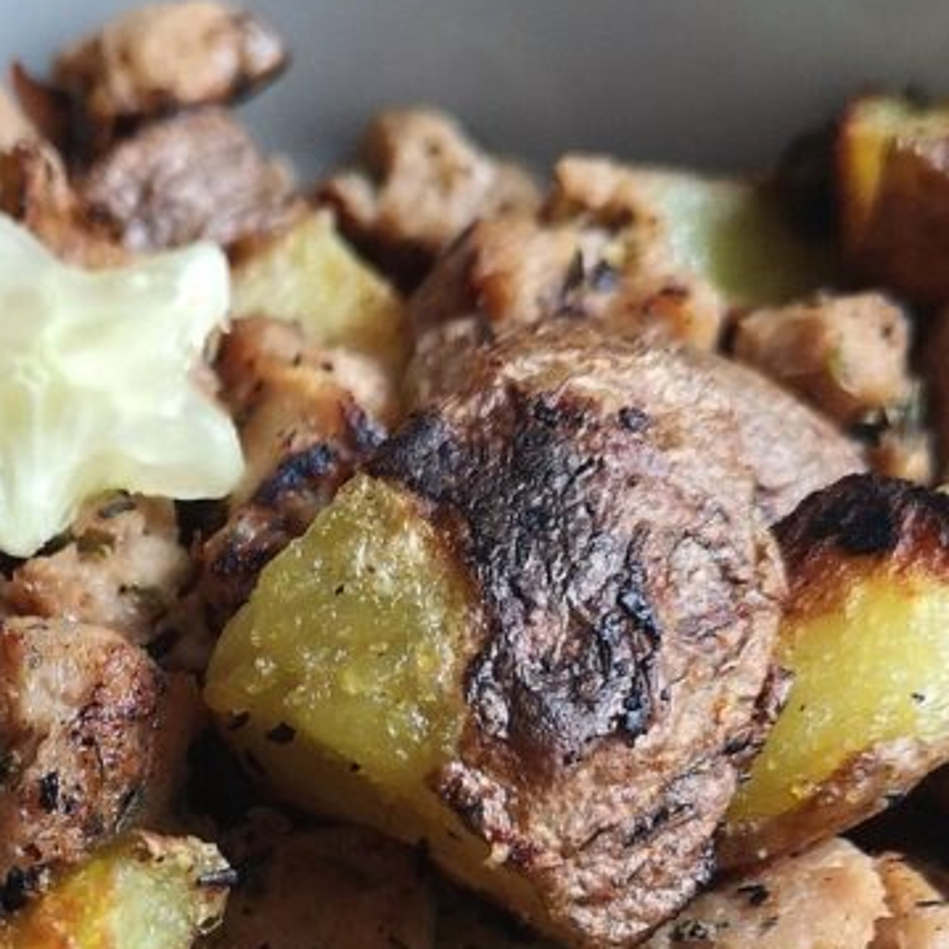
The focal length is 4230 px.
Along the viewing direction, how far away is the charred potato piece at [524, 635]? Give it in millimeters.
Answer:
roughly 255 mm
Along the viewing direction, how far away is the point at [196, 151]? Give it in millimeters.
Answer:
roughly 314 mm
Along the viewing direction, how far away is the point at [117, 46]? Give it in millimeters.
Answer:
roughly 318 mm
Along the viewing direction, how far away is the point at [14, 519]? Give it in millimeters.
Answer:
roughly 273 mm
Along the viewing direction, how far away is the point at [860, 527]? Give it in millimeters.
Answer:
roughly 266 mm
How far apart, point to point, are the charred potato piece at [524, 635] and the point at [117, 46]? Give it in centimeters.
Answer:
roughly 8.4 cm
